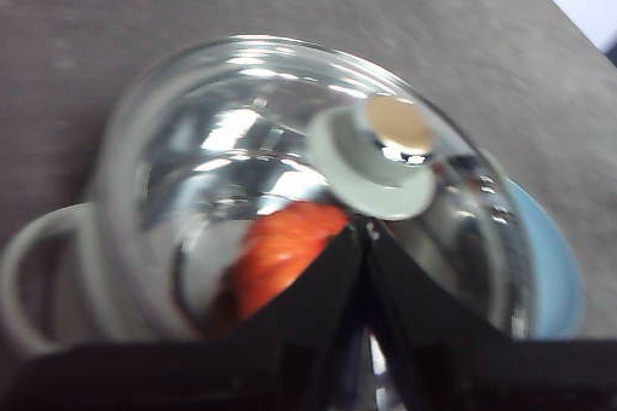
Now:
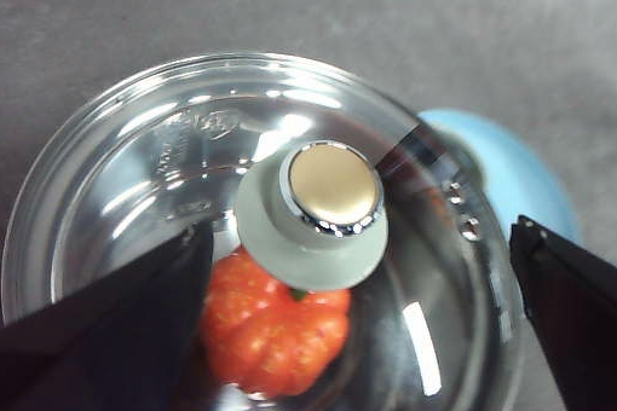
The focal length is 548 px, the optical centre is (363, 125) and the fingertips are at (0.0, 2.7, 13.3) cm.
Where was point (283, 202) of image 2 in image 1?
[358, 134]
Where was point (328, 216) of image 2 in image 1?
[395, 147]
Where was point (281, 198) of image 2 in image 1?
[356, 130]
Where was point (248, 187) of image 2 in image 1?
[320, 131]
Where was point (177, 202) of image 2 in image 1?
[233, 176]
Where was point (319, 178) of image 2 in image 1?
[389, 121]
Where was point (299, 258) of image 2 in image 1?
[363, 186]
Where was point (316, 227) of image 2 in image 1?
[385, 153]
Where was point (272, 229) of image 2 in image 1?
[341, 161]
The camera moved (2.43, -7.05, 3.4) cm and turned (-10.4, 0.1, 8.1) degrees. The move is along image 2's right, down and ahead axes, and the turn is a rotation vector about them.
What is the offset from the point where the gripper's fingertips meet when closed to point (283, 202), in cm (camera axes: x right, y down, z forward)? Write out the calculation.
In image 1: (358, 134)
Lens distortion: small
Corrected for the turn = (358, 134) rotated by (10.4, -0.1, -8.1) degrees = (351, 35)
Parallax in y = 35 - 202 = -167 px
Pixels from centre = 35 - 125 = -90 px
Depth = (focal length * move down - pixels from centre * move ahead) / parallax = (548 * (-7.05) - (-90) * 3.4) / (-167) = (-3863.4 - (-306)) / (-167) = -3557.4 / (-167) = 21.3 cm
Right of the camera = (x - centre x) * depth / focal length = (283 - 363) * 21.3 / 548 = -3.1 cm
Down from the camera = (y - centre y) * depth / focal length = (202 - 125) * 21.3 / 548 = 3.0 cm
Offset = (right, down, depth) - fingertips = (-3.1, 3.0, 21.3) - (0.0, 2.7, 13.3) = (-3.1, 0.3, 8.0) cm
Is that point where the fingertips would close? no
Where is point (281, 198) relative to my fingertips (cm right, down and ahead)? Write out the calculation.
In image 1: (356, 130)
Lens distortion: small
Corrected for the turn = (356, 130) rotated by (10.4, -0.1, -8.1) degrees = (349, 31)
Parallax in y = 31 - 198 = -167 px
Pixels from centre = 31 - 125 = -94 px
Depth = (focal length * move down - pixels from centre * move ahead) / parallax = (548 * (-7.05) - (-94) * 3.4) / (-167) = (-3863.4 - (-319.6)) / (-167) = -3543.8 / (-167) = 21.2 cm
Right of the camera = (x - centre x) * depth / focal length = (281 - 363) * 21.2 / 548 = -3.2 cm
Down from the camera = (y - centre y) * depth / focal length = (198 - 125) * 21.2 / 548 = 2.8 cm
Offset = (right, down, depth) - fingertips = (-3.2, 2.8, 21.2) - (0.0, 2.7, 13.3) = (-3.2, 0.1, 7.9) cm
Is that point where the fingertips would close? no
